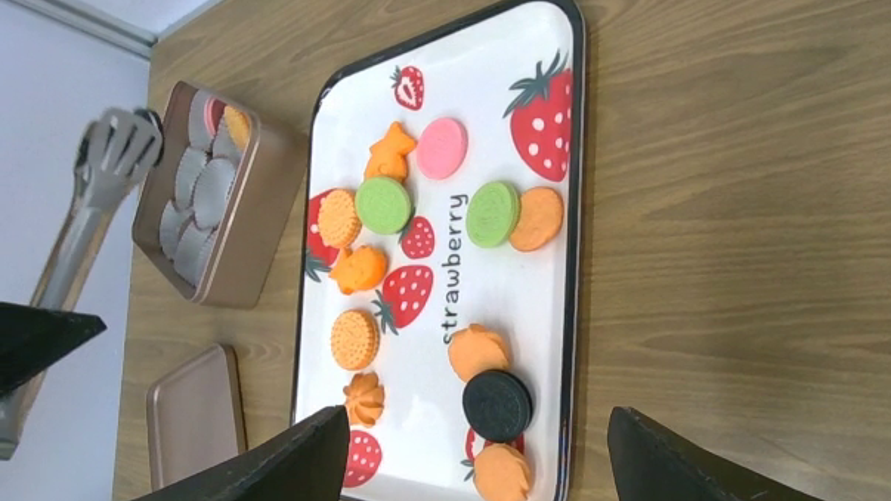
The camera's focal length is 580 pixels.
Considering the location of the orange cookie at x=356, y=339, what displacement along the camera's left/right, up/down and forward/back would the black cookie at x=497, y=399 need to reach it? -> 0.107 meters left, 0.036 meters up and 0.096 meters forward
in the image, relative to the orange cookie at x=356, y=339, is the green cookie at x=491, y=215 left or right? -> right
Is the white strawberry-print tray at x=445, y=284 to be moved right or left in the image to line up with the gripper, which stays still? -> right
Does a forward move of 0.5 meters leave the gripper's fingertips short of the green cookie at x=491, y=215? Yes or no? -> no
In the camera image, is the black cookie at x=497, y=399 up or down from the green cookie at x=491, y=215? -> down
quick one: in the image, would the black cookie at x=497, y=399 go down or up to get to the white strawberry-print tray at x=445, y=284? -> up
